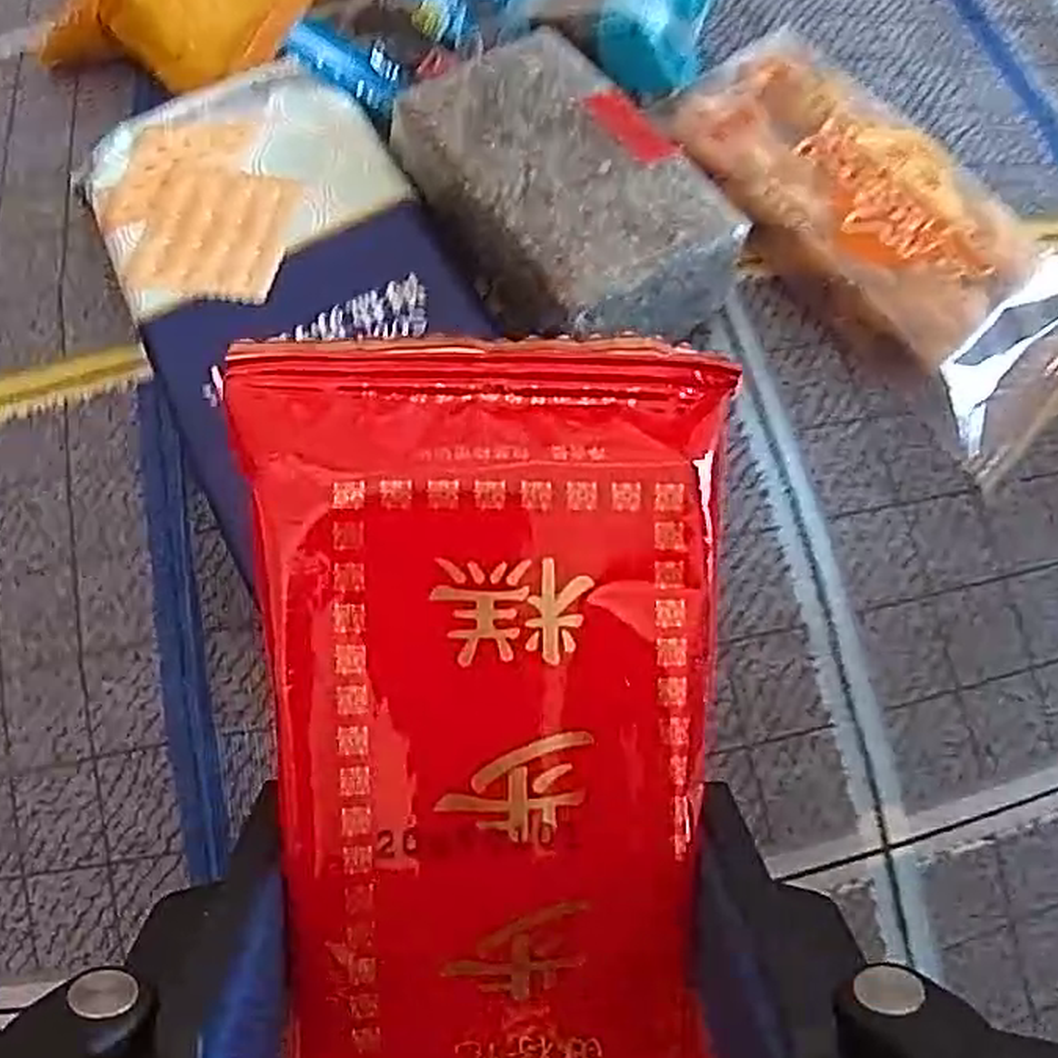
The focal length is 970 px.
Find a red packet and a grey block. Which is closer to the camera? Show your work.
Red packet: pixel (482, 534), depth: about 9.8 cm
Grey block: pixel (586, 229), depth: about 14.5 cm
Comparison: 9.8 < 14.5
Closer: red packet
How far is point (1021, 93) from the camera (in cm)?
19.5
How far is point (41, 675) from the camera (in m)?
0.148
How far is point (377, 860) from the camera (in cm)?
9.7
